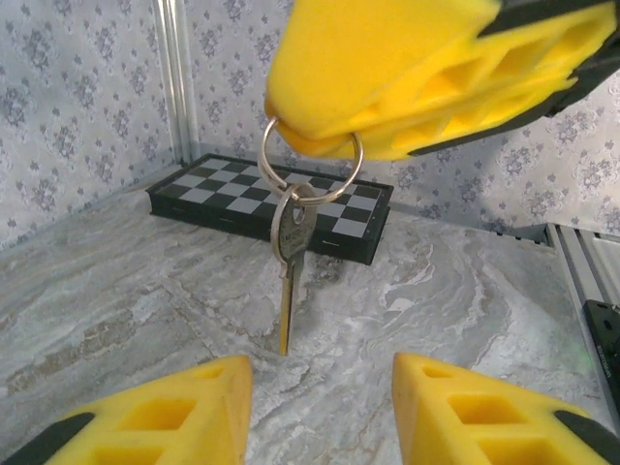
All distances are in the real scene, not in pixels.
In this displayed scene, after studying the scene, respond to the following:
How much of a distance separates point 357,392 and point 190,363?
0.527 feet

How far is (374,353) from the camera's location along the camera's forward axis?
39.2cm

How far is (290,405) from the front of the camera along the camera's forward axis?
0.334 meters

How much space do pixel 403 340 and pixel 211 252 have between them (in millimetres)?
272

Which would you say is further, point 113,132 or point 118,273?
point 113,132

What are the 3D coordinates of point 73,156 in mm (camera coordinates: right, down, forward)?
(-367, -119, 588)

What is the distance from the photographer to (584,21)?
0.065 meters

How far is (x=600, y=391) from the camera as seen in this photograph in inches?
14.19

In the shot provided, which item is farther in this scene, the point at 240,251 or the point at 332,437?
the point at 240,251

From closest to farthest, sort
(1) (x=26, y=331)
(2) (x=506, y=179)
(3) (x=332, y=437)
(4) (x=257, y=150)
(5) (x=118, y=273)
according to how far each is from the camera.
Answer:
1. (3) (x=332, y=437)
2. (1) (x=26, y=331)
3. (5) (x=118, y=273)
4. (2) (x=506, y=179)
5. (4) (x=257, y=150)

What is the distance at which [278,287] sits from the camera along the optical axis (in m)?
0.465

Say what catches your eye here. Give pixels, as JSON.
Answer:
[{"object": "key", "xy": [288, 281]}, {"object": "metal ring", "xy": [310, 160]}]

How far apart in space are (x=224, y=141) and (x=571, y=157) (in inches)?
23.67

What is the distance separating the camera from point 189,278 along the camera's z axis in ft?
1.531

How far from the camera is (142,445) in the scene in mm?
59

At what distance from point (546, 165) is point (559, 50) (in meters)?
0.585

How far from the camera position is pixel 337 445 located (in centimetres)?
30.7

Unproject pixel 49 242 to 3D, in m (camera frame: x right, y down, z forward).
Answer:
(-0.345, 0.013, 0.503)
